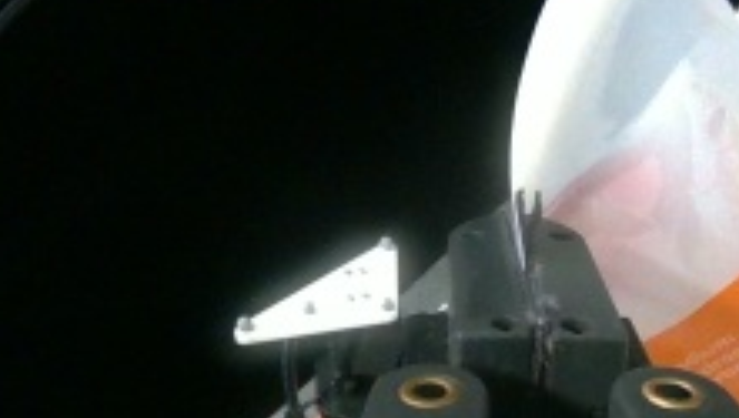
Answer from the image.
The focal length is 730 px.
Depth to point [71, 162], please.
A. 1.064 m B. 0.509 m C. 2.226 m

A

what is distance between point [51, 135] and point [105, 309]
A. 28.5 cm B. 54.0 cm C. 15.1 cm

A

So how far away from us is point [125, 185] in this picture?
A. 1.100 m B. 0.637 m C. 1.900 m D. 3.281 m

A

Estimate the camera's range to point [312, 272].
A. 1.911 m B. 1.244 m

B

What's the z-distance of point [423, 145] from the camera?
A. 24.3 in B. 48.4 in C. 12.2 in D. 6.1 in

B

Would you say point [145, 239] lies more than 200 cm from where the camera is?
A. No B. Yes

A

